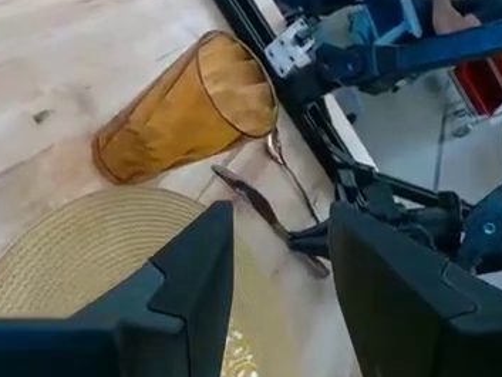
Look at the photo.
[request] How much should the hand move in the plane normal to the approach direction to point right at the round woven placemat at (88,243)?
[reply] Left 13.4 cm, then down 15.6 cm
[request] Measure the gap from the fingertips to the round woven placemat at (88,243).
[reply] About 31.2 cm
